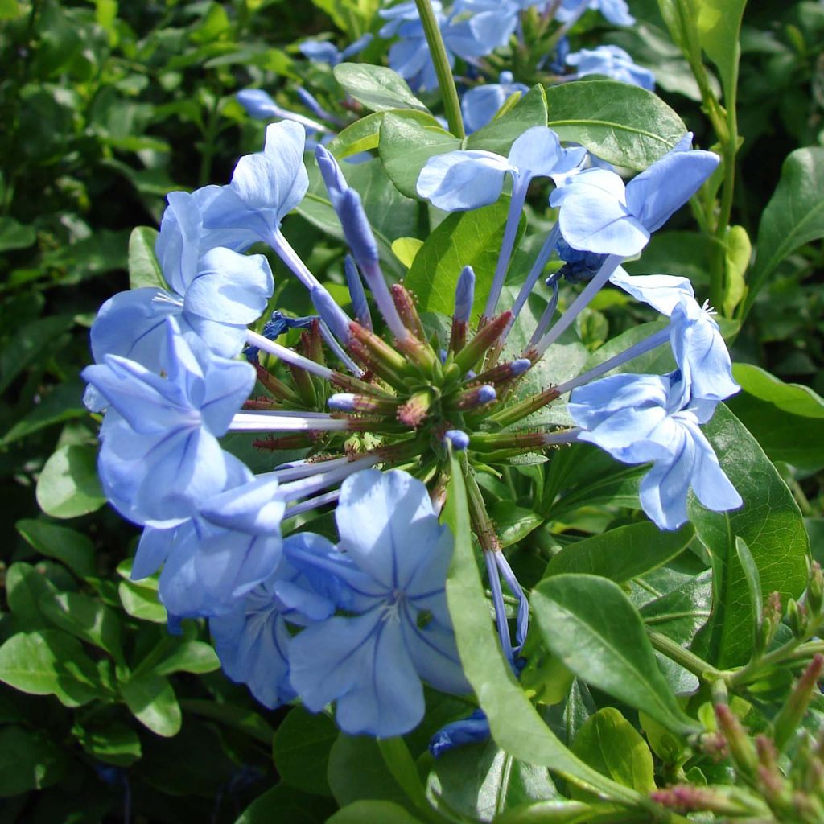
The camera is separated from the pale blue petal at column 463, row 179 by 18.4 centimetres.
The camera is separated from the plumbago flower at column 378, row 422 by 18.1 centimetres.
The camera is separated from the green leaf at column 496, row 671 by 15.1 centimetres.
